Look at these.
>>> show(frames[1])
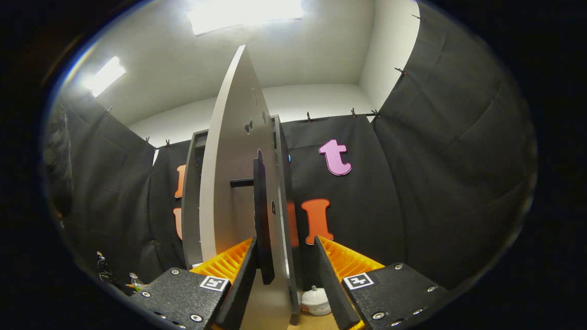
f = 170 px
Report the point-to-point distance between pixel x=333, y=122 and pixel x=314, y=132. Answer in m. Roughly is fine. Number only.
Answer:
0.19
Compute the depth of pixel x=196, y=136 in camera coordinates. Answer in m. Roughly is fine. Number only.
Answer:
0.77
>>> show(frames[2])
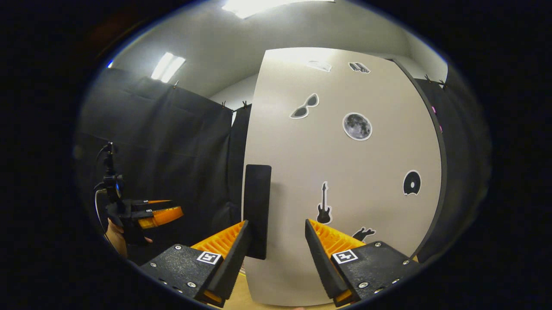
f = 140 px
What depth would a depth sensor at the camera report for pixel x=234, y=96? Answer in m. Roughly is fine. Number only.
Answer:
2.22
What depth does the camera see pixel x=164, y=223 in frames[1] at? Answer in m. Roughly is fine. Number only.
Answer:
0.89
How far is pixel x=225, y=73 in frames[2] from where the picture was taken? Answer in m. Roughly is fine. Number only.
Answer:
1.97
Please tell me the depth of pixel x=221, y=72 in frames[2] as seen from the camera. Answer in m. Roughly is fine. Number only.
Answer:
1.92
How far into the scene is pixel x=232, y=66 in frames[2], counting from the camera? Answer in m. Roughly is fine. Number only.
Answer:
1.81
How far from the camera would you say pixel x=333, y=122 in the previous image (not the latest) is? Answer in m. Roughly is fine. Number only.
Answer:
1.23
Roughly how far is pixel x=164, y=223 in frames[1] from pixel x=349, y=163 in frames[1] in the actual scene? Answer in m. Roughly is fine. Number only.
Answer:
1.46
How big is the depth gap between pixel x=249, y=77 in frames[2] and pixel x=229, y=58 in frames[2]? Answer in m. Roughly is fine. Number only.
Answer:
0.55
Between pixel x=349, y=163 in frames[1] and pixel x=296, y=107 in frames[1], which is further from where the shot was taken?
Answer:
pixel x=296, y=107 in frames[1]
